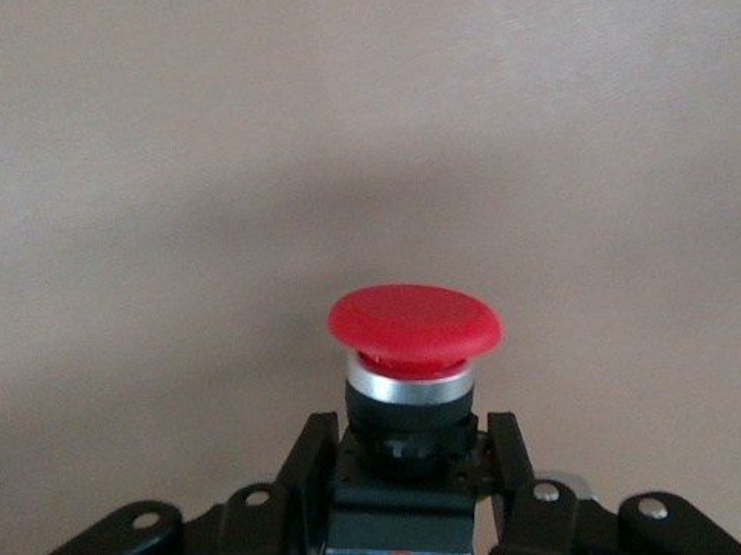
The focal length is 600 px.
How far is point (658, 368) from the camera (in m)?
0.297
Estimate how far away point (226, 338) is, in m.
0.297
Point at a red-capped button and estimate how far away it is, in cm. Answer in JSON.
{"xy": [411, 331], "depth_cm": 12.3}
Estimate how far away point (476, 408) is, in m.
0.302
